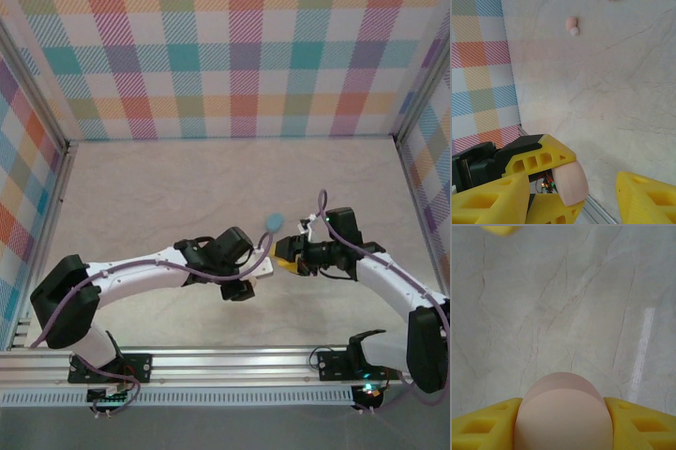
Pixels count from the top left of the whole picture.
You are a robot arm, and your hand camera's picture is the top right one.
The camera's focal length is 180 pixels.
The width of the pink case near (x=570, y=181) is 0.028 m.
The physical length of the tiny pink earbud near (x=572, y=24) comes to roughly 0.025 m.
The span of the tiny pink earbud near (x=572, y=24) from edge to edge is 0.016 m.
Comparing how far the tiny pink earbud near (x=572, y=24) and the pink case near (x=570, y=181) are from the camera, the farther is the tiny pink earbud.
